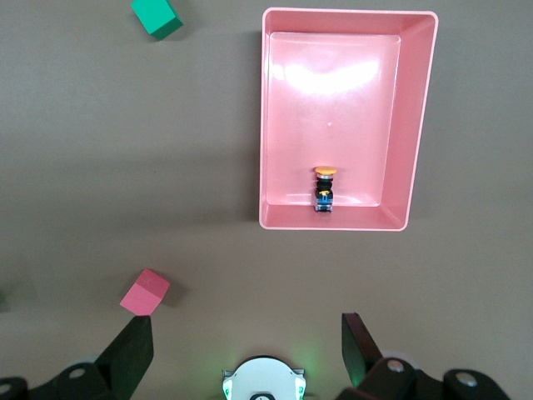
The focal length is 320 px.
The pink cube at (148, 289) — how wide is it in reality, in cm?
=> 5.8 cm
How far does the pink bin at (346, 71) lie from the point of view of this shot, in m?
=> 0.542 m
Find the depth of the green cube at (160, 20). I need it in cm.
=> 47.6 cm
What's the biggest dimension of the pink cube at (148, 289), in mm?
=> 83 mm
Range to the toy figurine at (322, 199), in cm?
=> 58.2 cm
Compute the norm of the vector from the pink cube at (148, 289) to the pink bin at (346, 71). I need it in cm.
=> 53.3 cm
